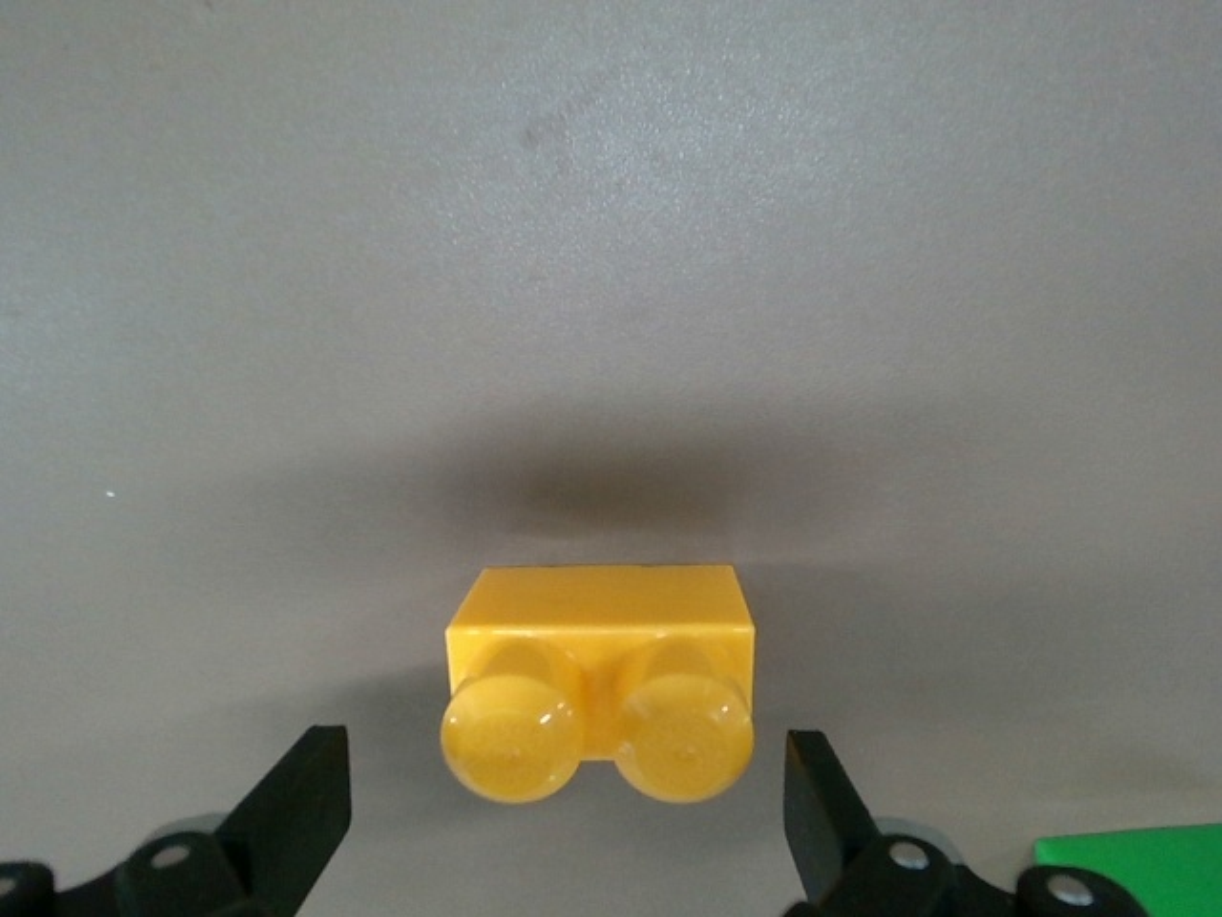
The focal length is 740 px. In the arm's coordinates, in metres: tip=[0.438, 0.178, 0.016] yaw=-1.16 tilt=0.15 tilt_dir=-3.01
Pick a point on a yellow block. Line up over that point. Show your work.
Yellow block: at (579, 663)
Going straight down, the gripper lands at: (580, 687)
Offset right in the picture ≈ 0.003 m
Offset up in the picture ≈ 0.028 m
Picture right, in the arm's axes = (cos(yaw), sin(yaw)) = (cos(-1.16), sin(-1.16)) = (0.399, -0.917)
Picture up, in the arm's axes = (-sin(yaw), cos(yaw)) = (0.917, 0.399)
Move = offset right * picture right + offset up * picture up = 0.003 * (0.399, -0.917) + 0.028 * (0.917, 0.399) = (0.027, 0.008) m
Target = tip + move = (0.438, 0.178) + (0.027, 0.008) = (0.465, 0.186) m
Distance to move = sqrt(0.027^2 + 0.008^2) = 0.028 m
Lined up already (within 0.02 m)? 0.028 >= 0.02, so no
